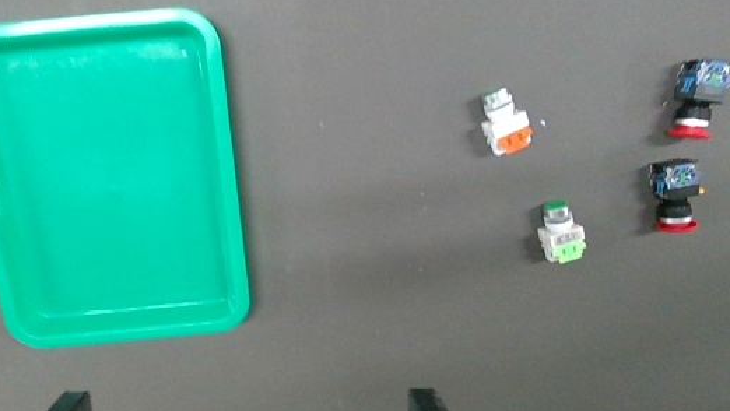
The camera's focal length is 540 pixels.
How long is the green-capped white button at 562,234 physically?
About 66 millimetres

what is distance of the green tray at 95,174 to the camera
About 563 millimetres

